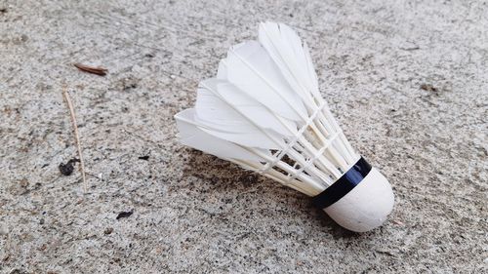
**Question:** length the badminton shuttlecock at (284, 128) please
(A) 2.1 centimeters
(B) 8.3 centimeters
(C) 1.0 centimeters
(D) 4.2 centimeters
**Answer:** B

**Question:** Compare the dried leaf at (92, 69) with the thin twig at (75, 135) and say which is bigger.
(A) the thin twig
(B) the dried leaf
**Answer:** A

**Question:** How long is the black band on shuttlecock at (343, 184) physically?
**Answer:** 2.5 centimeters

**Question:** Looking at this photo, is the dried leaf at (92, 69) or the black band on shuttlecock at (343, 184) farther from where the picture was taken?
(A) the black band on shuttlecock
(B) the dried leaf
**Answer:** B

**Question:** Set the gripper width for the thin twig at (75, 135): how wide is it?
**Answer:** 0.2 centimeters

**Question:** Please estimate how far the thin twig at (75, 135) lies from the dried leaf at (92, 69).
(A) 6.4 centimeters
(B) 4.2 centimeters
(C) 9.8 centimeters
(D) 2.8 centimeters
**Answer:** B

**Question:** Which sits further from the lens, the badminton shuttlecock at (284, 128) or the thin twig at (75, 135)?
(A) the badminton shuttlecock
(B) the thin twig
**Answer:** B

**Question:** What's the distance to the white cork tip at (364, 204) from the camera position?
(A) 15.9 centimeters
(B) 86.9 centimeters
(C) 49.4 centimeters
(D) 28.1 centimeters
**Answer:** D

